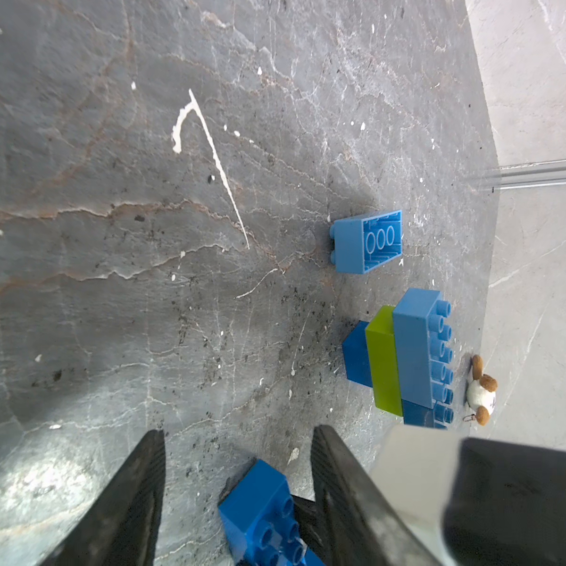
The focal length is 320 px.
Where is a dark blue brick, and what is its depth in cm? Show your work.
Position in the image: (259, 510)
Edges: (227, 540), (294, 510)
Span in pixels = sqrt((294 - 227)^2 + (540 - 510)^2) = 73 px
True span ≈ 3.6 cm
Distance = focal length * true span / span in pixels = 320 * 3.6 / 73 = 15.8 cm
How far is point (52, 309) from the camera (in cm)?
9.9
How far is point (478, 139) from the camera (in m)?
0.51
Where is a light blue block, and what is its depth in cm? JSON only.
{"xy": [410, 352], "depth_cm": 19.4}
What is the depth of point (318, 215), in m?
0.20
